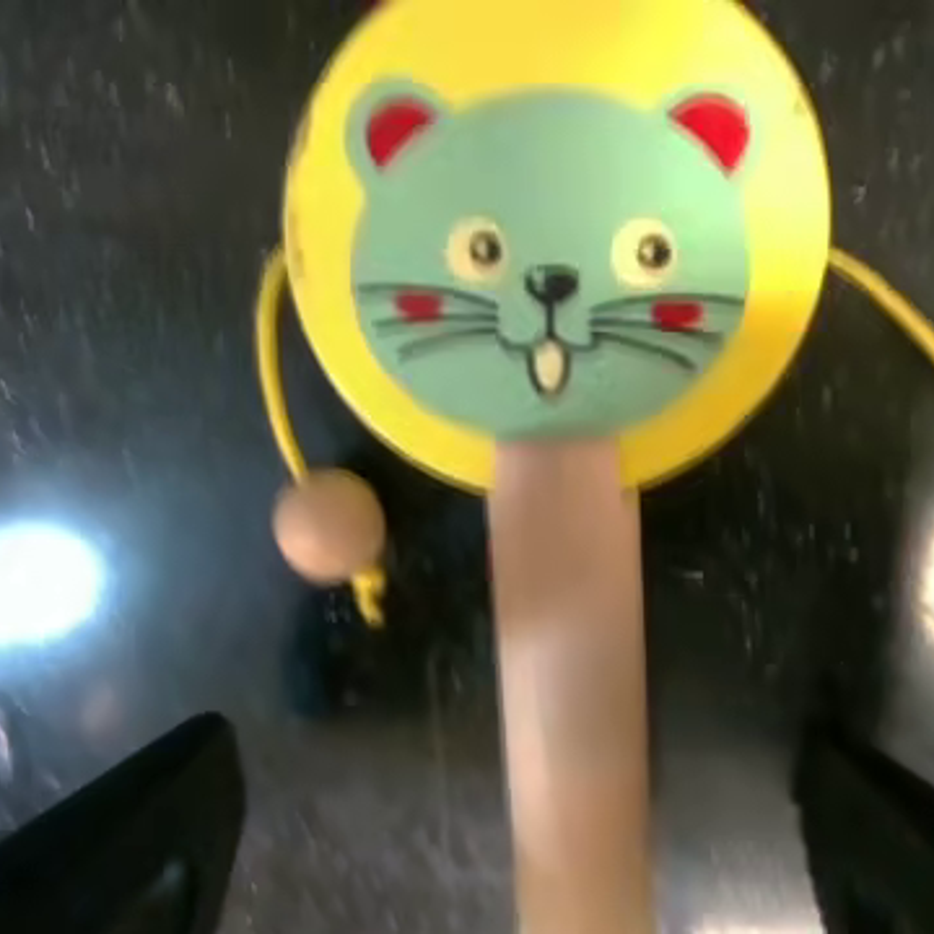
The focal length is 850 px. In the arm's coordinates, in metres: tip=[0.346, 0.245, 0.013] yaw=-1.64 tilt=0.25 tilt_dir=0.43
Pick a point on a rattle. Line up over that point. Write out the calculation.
Rattle: at (559, 247)
Going straight down, the gripper lands at: (535, 735)
Offset right in the image ≈ 0.003 m
Offset up in the image ≈ 0.056 m
Image right, in the arm's axes = (cos(yaw), sin(yaw)) = (cos(-1.64), sin(-1.64)) = (-0.069, -0.998)
Image up, in the arm's axes = (-sin(yaw), cos(yaw)) = (0.998, -0.069)
Move = offset right * image right + offset up * image up = 0.003 * (-0.069, -0.998) + 0.056 * (0.998, -0.069) = (0.056, -0.007) m
New position = tip + move = (0.346, 0.245) + (0.056, -0.007) = (0.402, 0.238) m
Distance to move = sqrt(0.056^2 + (-0.007)^2) = 0.056 m
Lined up before the move (within 0.02 m)? 0.056 >= 0.02, so no
